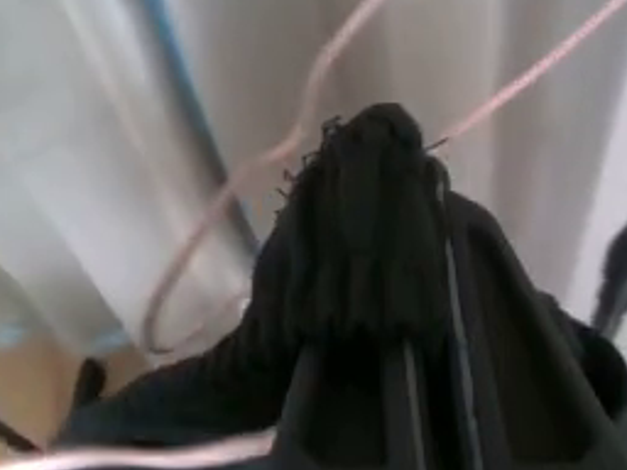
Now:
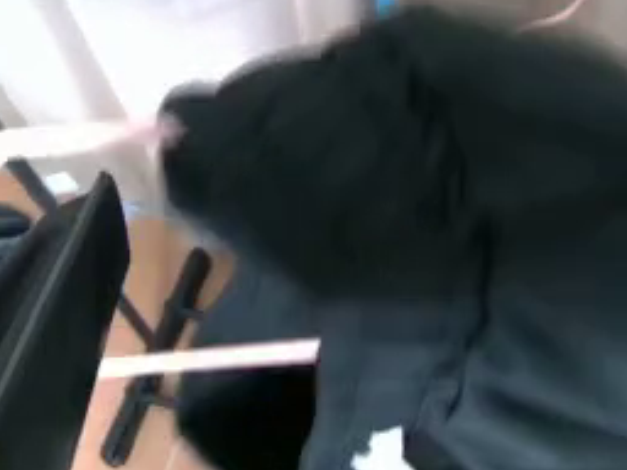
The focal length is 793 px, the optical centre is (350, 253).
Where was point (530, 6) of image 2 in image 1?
[339, 72]
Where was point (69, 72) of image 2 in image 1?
out of view
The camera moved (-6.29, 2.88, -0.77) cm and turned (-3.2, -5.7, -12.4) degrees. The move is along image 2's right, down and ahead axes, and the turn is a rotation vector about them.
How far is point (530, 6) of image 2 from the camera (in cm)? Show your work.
In image 1: (339, 72)
Lens distortion: small
Corrected for the turn = (339, 72) rotated by (3.2, 5.7, 12.4) degrees = (463, 34)
Shift in x = 463 - 530 = -67 px
Pixels from centre = 463 - 350 = 113 px
Depth = (focal length * move right - pixels from centre * move ahead) / shift = (793 * (-6.29) - 113 * (-0.77)) / (-67) = (-4987.97 - (-87.01)) / (-67) = -4900.96 / (-67) = 73.1 cm
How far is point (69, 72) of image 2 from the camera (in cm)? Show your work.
In image 1: out of view, so can't triangulate
Estimated depth ≈ 114.3 cm
